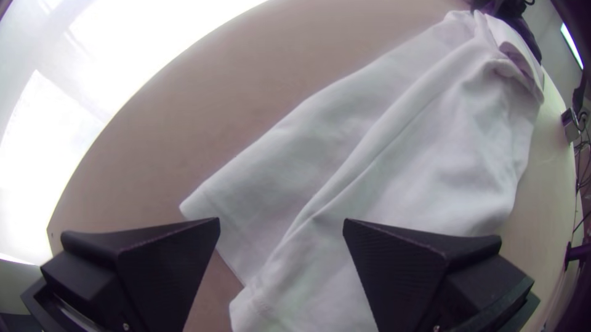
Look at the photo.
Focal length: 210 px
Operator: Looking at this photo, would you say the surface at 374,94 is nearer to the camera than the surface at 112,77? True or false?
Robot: true
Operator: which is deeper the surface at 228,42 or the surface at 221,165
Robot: surface at 228,42
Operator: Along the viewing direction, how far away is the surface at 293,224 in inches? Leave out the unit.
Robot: 5.5
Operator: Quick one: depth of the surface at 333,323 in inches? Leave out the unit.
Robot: 4.6
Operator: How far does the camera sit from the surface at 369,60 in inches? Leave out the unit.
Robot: 7.2
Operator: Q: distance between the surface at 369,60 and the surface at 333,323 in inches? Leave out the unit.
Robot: 9.3
